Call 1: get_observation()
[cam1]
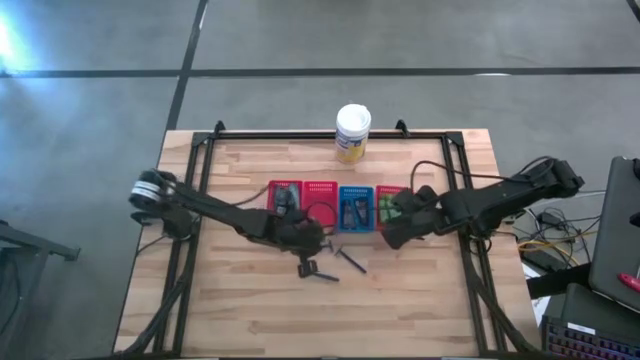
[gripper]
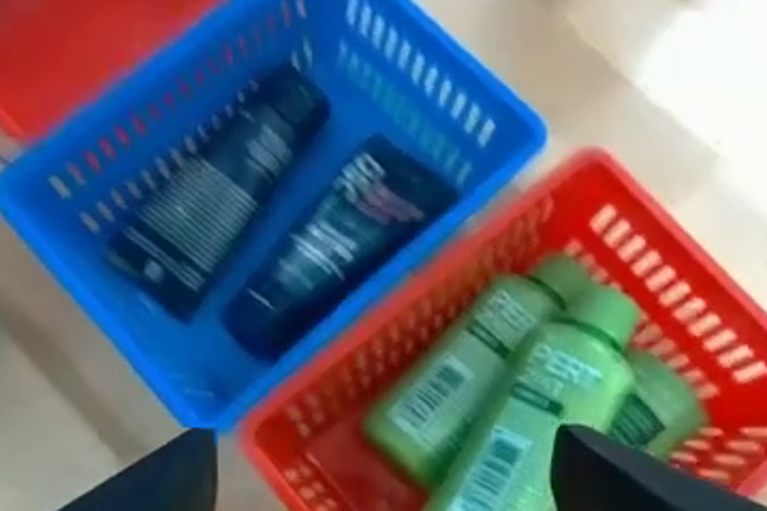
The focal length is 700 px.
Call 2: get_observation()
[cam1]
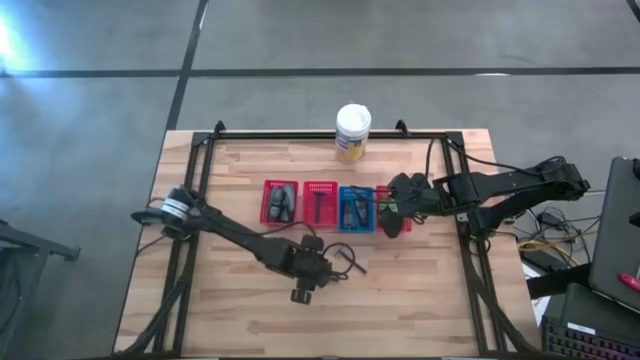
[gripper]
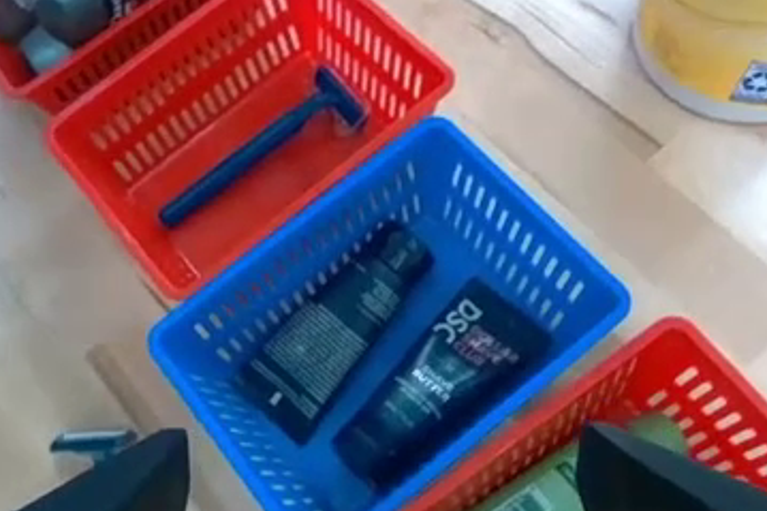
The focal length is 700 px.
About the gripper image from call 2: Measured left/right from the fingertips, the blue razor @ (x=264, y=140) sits 5 cm to the left.
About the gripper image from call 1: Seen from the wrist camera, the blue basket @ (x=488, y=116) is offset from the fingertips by 4 cm to the right.
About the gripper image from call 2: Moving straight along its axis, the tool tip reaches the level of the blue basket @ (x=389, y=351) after 20 cm.
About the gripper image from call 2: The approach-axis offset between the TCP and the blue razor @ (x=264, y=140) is 26 cm.
